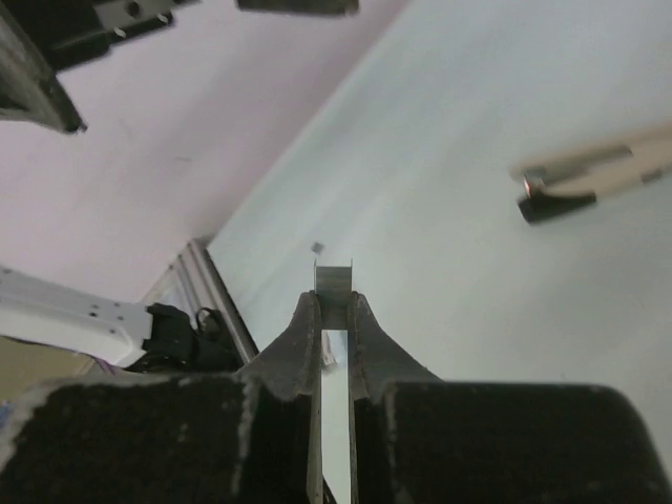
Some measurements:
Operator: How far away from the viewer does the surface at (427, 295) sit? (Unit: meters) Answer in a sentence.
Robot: Relative to the camera, the surface at (427, 295) sits at a depth of 0.452 m.
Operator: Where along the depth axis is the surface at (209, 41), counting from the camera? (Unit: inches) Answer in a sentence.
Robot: Relative to the camera, the surface at (209, 41) sits at a depth of 25.2 in.
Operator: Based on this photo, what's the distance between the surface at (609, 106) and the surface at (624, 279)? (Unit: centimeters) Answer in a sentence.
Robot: Taking depth into account, the surface at (609, 106) and the surface at (624, 279) are 19.2 cm apart.
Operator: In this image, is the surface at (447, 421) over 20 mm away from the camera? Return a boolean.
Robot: True
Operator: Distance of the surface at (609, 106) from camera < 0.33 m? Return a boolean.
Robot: False
